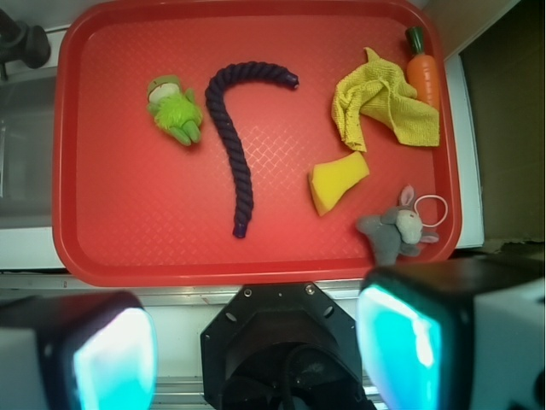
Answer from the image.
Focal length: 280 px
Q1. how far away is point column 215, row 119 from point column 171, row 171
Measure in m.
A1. 0.069 meters.

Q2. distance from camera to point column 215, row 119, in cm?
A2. 27.5 centimeters.

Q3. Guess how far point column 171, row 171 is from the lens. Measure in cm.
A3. 28.8 centimeters.

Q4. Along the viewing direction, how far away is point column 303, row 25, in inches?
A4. 12.0 inches.

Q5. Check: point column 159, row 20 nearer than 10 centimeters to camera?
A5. No.

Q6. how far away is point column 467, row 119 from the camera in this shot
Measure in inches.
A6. 12.3 inches.

